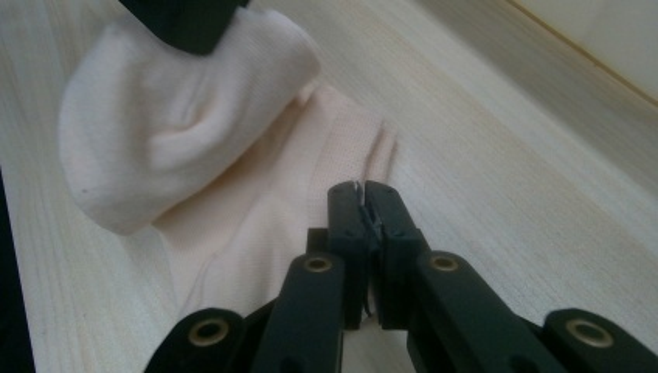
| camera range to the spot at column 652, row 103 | 0.121 m |
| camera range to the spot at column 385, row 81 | 0.145 m |
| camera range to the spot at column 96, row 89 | 0.096 m |
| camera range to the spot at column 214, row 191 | 0.135 m |
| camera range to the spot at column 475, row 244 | 0.112 m |
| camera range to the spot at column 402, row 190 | 0.124 m |
